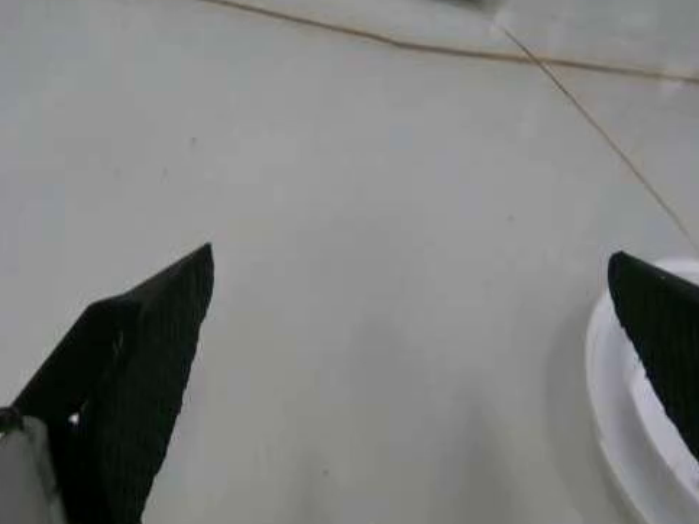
**Question:** Need depth of the white lid at <649, 434> from the camera. I need it in metres.
**Answer:** I'd say 0.159 metres.

**Question:** Depth order question: does the spot at pixel <77, 104> come after the spot at pixel <427, 167> going away from the camera? (Y/N)
**Answer:** Y

**Question:** So how far away from us is the spot at pixel <91, 16> in this picture? I need it in metres.
**Answer:** Looks like 0.330 metres.

**Question:** Need depth of the spot at pixel <350, 29> from the camera. I need it in metres.
**Answer:** 0.310 metres, roughly.

**Question:** The spot at pixel <255, 485> or the spot at pixel <159, 164>: which one is nearer the camera?
**Answer:** Pretty sure it's the spot at pixel <255, 485>.

**Question:** Tell me the distance from the camera to the spot at pixel <649, 103>. I need it in metres.
**Answer:** It's about 0.261 metres away.

